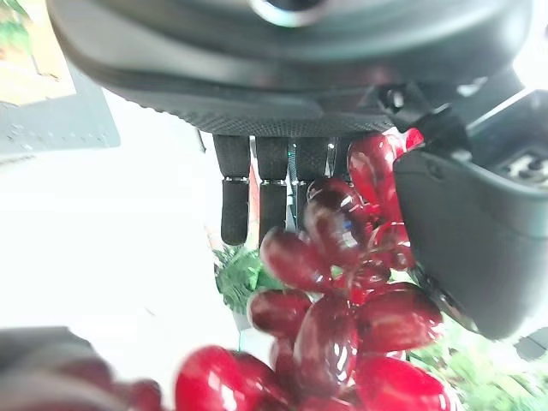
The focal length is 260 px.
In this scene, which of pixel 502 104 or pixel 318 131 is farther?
pixel 318 131

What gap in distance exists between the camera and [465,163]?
44 mm

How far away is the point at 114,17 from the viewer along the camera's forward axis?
3.7cm

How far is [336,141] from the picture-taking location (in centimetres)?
9.6

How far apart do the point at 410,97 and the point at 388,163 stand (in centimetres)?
4.0

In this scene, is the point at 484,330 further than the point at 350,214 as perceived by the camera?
No

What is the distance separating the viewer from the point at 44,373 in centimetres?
7.3

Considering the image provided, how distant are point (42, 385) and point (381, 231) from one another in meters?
0.115

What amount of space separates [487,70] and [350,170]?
57 mm

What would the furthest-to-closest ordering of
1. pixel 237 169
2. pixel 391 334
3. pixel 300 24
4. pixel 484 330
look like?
pixel 237 169 > pixel 391 334 > pixel 484 330 > pixel 300 24

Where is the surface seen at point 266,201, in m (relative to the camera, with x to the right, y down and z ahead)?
(-0.012, -0.007, 0.153)

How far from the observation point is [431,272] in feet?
0.208

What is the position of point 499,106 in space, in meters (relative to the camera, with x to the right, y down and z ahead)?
(0.035, -0.017, 0.042)

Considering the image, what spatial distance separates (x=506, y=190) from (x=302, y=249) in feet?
0.237

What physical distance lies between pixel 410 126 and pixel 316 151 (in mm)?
51

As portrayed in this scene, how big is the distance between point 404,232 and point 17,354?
0.123m

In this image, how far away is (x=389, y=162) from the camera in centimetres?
8.4

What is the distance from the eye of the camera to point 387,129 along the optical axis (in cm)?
7.6

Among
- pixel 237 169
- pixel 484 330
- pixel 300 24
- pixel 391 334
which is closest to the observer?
pixel 300 24

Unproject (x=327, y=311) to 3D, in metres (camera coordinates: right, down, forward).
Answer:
(0.013, 0.033, 0.087)

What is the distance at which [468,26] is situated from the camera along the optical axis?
35mm

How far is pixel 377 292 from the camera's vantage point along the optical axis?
9.1cm

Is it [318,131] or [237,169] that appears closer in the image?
[318,131]
